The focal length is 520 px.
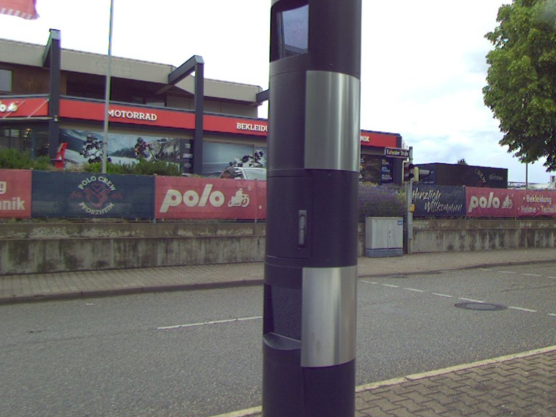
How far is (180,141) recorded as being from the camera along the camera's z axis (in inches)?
1162

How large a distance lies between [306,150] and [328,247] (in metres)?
0.43

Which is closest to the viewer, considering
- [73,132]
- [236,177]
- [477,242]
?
[236,177]

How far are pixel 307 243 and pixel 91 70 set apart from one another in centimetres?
3339

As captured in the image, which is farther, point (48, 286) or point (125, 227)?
point (125, 227)

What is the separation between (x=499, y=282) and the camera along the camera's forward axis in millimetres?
9826

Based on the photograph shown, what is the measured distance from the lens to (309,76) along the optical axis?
7.51 ft

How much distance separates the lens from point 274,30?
2505 mm

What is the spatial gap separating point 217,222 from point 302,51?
1081 centimetres

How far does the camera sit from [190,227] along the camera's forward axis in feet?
41.3

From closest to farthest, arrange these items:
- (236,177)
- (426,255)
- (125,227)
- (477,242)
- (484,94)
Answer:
1. (125,227)
2. (236,177)
3. (426,255)
4. (477,242)
5. (484,94)

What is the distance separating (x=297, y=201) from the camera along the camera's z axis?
2.28 meters

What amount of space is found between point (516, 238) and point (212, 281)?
484 inches

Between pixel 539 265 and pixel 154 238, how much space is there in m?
9.41

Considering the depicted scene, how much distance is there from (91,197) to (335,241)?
10.3 meters

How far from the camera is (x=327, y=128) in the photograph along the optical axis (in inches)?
90.7

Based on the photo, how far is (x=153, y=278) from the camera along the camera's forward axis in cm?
1003

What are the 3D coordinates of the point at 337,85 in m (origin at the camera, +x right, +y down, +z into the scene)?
(0.27, -0.53, 2.31)

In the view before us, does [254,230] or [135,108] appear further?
[135,108]

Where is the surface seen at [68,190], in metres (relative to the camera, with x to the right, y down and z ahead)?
(-4.36, -0.36, 11.35)

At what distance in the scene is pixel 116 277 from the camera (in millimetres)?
10158

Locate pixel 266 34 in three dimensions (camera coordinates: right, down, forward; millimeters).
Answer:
(-53, -816, 2538)

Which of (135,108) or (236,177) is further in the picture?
(135,108)
